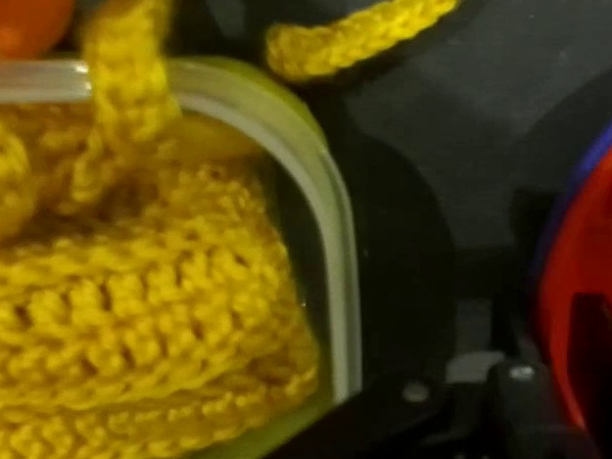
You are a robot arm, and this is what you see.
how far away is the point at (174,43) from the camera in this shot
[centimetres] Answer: 19.8 cm.
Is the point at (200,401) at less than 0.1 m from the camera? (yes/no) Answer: No.
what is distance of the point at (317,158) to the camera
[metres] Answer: 0.136 m.
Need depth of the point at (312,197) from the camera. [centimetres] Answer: 12.6 cm.
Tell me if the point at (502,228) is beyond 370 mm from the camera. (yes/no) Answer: No.
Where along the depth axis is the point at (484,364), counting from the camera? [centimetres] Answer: 21.6 cm.
